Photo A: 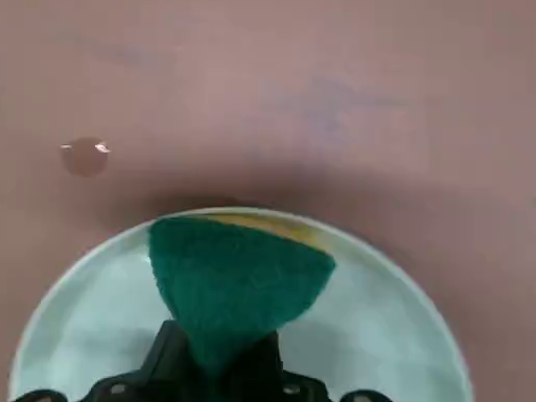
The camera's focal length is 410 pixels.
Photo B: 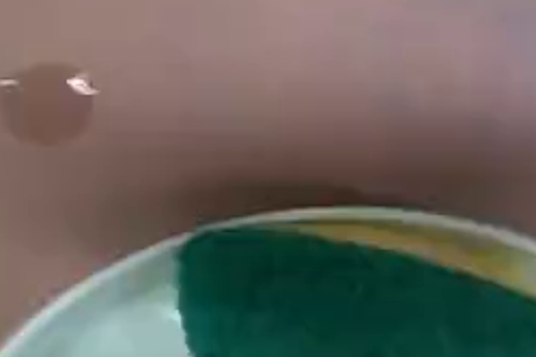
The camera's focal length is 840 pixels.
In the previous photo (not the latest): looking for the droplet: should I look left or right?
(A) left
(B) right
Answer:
A
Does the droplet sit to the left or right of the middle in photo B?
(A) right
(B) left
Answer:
B
